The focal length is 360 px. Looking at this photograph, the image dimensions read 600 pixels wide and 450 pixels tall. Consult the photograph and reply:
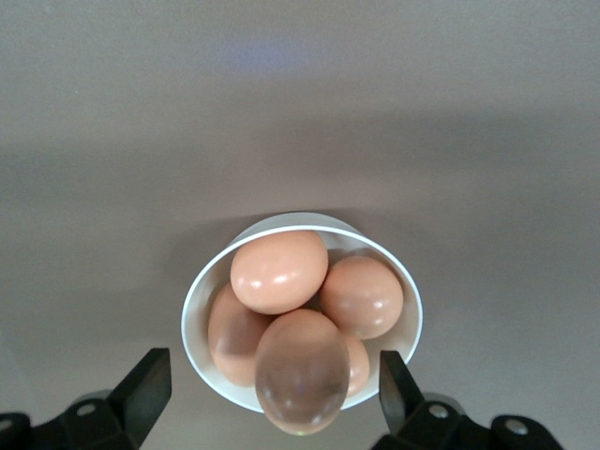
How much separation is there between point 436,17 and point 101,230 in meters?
0.202

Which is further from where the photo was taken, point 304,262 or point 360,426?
point 360,426

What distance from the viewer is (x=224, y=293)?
18.8 cm

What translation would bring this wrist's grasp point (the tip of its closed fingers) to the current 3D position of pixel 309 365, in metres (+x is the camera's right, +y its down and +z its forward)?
(0.014, -0.003, -0.014)

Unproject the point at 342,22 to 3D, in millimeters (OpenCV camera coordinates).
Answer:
(18, -93, 163)

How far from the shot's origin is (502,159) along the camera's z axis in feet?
0.636

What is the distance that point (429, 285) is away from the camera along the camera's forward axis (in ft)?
0.740

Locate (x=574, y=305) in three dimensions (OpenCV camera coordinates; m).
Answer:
(0.179, 0.052, 0.237)

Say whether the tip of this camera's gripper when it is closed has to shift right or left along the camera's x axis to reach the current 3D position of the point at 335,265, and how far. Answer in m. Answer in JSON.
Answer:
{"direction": "right", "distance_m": 0.028}

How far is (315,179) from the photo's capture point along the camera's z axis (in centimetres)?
19.4

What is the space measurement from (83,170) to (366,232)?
0.155m

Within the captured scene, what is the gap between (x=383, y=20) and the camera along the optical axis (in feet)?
0.537

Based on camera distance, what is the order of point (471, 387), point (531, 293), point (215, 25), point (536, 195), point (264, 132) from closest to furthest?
point (215, 25) → point (264, 132) → point (536, 195) → point (531, 293) → point (471, 387)

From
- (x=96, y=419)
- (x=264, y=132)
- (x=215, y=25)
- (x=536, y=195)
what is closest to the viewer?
(x=96, y=419)

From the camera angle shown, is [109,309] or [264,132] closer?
[264,132]

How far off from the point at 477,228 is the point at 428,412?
0.135 m

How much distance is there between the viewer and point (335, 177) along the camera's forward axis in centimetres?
19.4

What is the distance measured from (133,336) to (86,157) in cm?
11.7

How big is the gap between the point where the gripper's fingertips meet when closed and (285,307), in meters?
0.023

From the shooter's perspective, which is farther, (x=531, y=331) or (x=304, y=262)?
(x=531, y=331)

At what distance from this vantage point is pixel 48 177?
18.7 cm

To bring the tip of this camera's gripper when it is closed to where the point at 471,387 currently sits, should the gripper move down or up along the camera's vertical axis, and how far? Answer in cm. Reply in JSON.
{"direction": "down", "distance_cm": 5.9}

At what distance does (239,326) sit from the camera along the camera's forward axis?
0.588 ft

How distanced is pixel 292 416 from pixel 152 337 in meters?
0.128

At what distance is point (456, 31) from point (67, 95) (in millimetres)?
185

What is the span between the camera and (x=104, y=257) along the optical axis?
208 millimetres

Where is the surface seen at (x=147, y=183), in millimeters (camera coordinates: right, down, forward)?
(-82, -23, 191)
